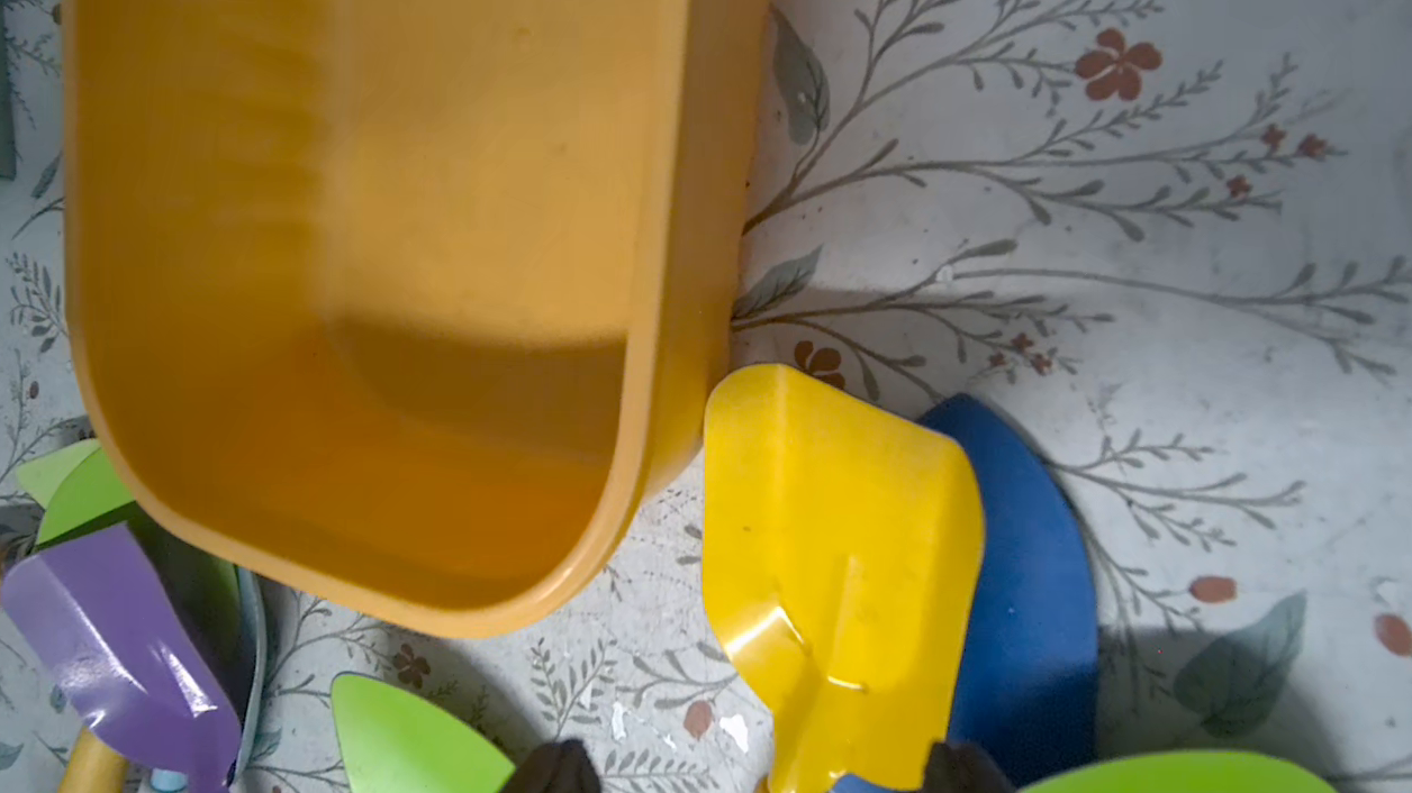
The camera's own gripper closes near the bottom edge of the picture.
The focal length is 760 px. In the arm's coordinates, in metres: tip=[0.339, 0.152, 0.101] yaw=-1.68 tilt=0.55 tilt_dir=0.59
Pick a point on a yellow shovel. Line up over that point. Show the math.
Yellow shovel: pixel (843, 503)
Spot straight below the gripper: (894, 582)
Offset right in the image ≈ -0.012 m
Offset up in the image ≈ 0.015 m
Image right, in the arm's axes = (cos(yaw), sin(yaw)) = (cos(-1.68), sin(-1.68)) = (-0.109, -0.994)
Image up, in the arm's axes = (-sin(yaw), cos(yaw)) = (0.994, -0.109)
Move = offset right × image right + offset up × image up = -0.012 × (-0.109, -0.994) + 0.015 × (0.994, -0.109) = (0.016, 0.010) m
Target = tip + move = (0.339, 0.152) + (0.016, 0.010) = (0.355, 0.162) m
Length of the move = √(0.016² + 0.010²) = 0.019 m
Lined up before the move (within 0.02 m)? 0.019 < 0.02, so yes
